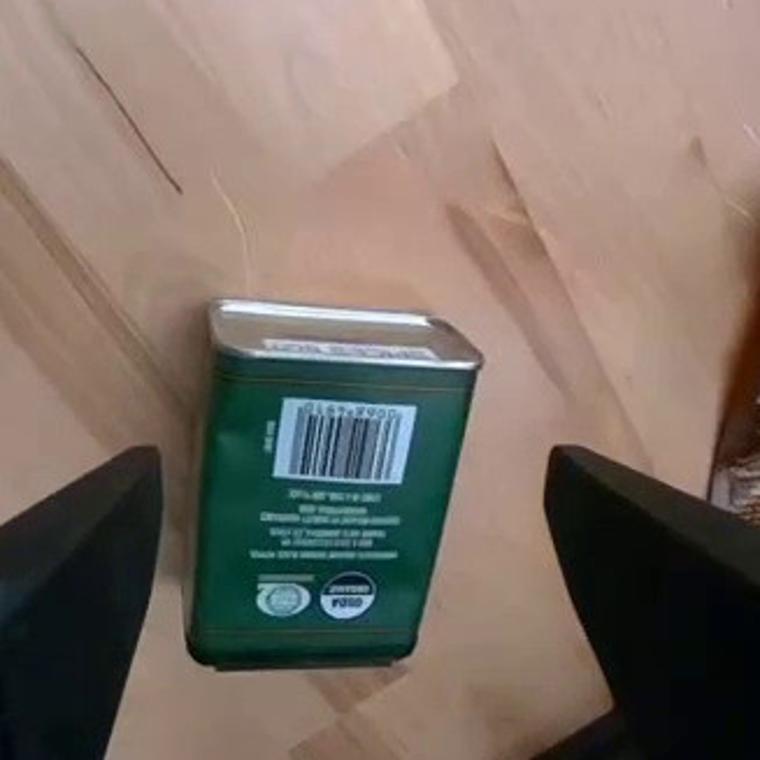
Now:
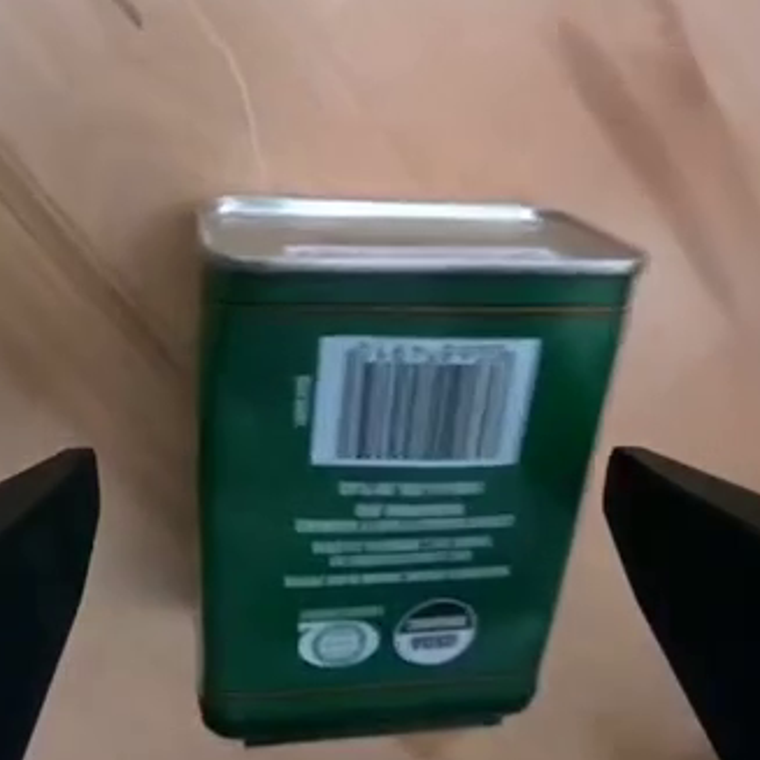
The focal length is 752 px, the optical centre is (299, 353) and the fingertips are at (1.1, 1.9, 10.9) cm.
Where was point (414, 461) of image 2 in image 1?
[337, 478]
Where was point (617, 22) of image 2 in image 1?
[484, 205]
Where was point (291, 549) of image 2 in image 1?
[256, 532]
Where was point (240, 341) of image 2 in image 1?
[233, 399]
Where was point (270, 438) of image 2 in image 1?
[247, 459]
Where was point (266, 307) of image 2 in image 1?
[250, 379]
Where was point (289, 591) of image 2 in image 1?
[253, 560]
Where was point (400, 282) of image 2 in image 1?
[334, 368]
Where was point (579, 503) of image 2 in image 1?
[446, 512]
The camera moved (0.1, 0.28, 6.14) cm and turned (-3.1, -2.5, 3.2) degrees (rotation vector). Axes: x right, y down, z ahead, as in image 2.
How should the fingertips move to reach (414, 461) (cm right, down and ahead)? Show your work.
Match in image 1: (337, 478)
Lens distortion: small
Corrected for the turn = (337, 478) rotated by (3.1, 2.5, -3.2) degrees = (375, 434)
Disparity in x = 375 − 414 = -39 px
Pixels from centre = 375 − 299 = 76 px
Depth = (focal length × move right − pixels from centre × move ahead) ÷ disparity = (752 × 0.1 − 76 × 6.14) ÷ (-39) = (75.2 − 466.64) ÷ (-39) = -391.44 ÷ (-39) = 10.0 cm
Right of the camera = (x − centre x) × depth ÷ focal length = (414 − 299) × 10.0 ÷ 752 = 1.5 cm
Down from the camera = (y − centre y) × depth ÷ focal length = (461 − 353) × 10.0 ÷ 752 = 1.4 cm
Offset = (right, down, depth) − fingertips = (1.5, 1.4, 10.0) − (1.1, 1.9, 10.9) = (0.4, -0.5, -0.9) cm
Would closing now pinch that exact spot? yes
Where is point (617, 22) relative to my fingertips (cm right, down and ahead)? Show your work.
Match in image 1: (484, 205)
Lens distortion: small
Corrected for the turn = (484, 205) rotated by (3.1, 2.5, -3.2) degrees = (512, 149)
Disparity in y = 149 − 22 = 127 px
Pixels from centre = 149 − 353 = -204 px
Depth = (focal length × move down − pixels from centre × move ahead) ÷ disparity = (752 × 0.28 − (-204) × 6.14) ÷ 127 = (210.56 − (-1252.56)) ÷ 127 = 1463.12 ÷ 127 = 11.5 cm
Right of the camera = (x − centre x) × depth ÷ focal length = (617 − 299) × 11.5 ÷ 752 = 4.9 cm
Down from the camera = (y − centre y) × depth ÷ focal length = (22 − 353) × 11.5 ÷ 752 = -5.1 cm
Offset = (right, down, depth) − fingertips = (4.9, -5.1, 11.5) − (1.1, 1.9, 10.9) = (3.8, -7.0, 0.6) cm
Would closing now pinch that exact spot? no
